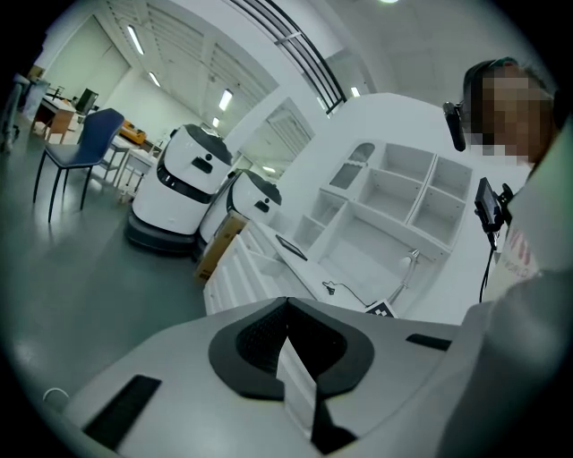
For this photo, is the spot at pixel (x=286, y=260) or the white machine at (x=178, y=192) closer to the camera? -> The spot at pixel (x=286, y=260)
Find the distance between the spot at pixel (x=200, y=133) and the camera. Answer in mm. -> About 741 millimeters
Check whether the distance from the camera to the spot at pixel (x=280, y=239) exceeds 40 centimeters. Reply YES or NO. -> YES
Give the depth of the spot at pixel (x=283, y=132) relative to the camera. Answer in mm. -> About 2752 millimeters
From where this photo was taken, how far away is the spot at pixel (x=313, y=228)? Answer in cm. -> About 112.7 centimeters
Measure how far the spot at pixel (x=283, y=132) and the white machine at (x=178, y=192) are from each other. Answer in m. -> About 2.875 meters
